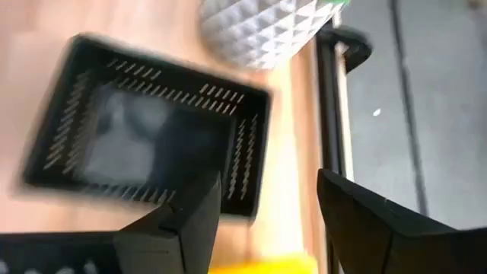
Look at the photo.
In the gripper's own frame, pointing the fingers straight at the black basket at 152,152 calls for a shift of 0.100 m to the left and 0.038 m down.
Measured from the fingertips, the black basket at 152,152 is 0.156 m away.
